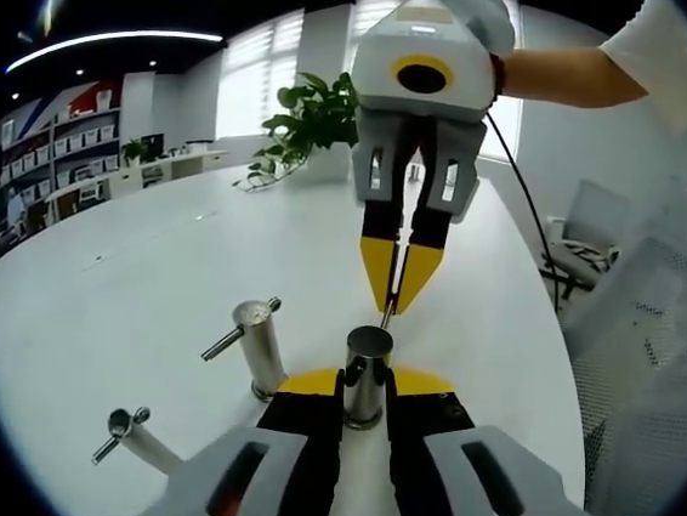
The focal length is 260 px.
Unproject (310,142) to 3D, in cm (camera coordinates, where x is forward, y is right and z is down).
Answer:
(67.4, -9.8, -32.6)

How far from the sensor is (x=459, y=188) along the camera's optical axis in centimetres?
13.3

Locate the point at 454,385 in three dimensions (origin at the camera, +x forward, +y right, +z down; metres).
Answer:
(0.148, 0.074, 0.088)

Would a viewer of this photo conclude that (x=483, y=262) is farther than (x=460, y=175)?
Yes

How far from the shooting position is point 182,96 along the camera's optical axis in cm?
368.6

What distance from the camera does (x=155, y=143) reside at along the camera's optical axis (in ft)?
8.128

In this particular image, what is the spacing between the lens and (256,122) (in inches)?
119.02

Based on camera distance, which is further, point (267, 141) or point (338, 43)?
point (267, 141)

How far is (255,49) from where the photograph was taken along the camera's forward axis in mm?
2614

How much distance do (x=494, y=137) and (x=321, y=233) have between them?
2.234 m

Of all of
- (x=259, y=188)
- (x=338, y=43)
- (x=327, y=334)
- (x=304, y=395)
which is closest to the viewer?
(x=304, y=395)

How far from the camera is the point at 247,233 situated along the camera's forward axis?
36.7 centimetres

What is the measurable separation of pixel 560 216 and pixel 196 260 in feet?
8.030

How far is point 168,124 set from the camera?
3.675 meters

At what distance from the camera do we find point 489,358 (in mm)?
167

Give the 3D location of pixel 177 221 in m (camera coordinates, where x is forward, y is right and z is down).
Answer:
(0.409, -0.314, -0.067)

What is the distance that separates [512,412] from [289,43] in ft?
12.118

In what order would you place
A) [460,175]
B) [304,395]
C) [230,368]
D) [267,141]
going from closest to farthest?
[304,395]
[460,175]
[230,368]
[267,141]

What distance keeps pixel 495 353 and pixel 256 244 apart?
0.305 meters

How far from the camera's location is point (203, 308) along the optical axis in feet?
0.676

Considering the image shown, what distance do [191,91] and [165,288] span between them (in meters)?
5.344

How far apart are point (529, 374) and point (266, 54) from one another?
155.06 inches

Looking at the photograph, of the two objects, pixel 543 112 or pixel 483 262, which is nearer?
pixel 483 262
